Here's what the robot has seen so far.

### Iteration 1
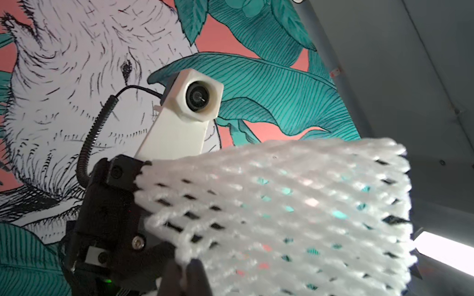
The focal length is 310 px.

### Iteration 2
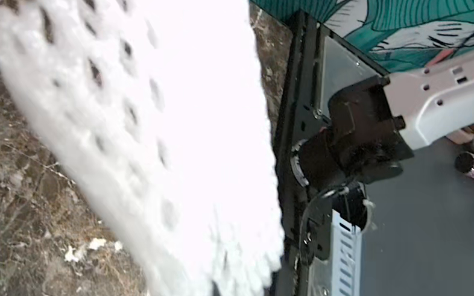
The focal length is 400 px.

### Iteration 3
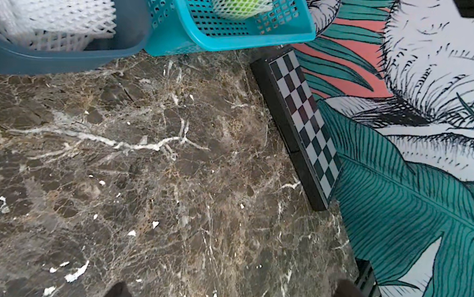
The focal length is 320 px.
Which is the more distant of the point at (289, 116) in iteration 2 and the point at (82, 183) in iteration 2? The point at (289, 116) in iteration 2.
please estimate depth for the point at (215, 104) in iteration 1 23.4 cm.
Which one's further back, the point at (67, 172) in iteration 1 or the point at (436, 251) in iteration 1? The point at (436, 251) in iteration 1.
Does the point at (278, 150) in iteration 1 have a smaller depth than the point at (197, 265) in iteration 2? No.
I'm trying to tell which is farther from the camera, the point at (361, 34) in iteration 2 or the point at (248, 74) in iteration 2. The point at (361, 34) in iteration 2.
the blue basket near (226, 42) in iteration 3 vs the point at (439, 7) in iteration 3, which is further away The point at (439, 7) in iteration 3.
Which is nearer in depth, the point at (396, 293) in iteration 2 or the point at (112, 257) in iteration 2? The point at (112, 257) in iteration 2.
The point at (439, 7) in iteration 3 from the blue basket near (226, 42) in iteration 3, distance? 50.6 cm.
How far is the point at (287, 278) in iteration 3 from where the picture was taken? 50.5 cm.
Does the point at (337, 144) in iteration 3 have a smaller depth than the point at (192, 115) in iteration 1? No.
